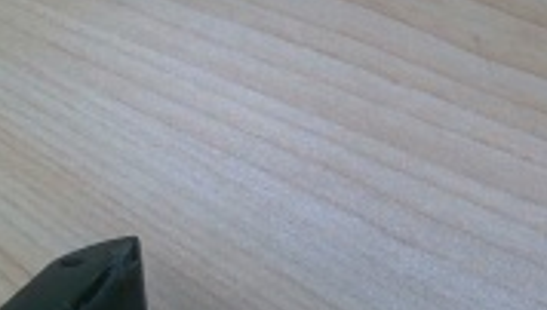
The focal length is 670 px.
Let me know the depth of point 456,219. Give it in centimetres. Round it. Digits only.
11

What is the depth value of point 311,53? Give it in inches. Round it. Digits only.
5

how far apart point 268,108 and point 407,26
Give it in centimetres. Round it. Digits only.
3

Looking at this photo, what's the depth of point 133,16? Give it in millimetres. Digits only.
146

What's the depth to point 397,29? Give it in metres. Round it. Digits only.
0.14

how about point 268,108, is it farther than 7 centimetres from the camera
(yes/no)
yes

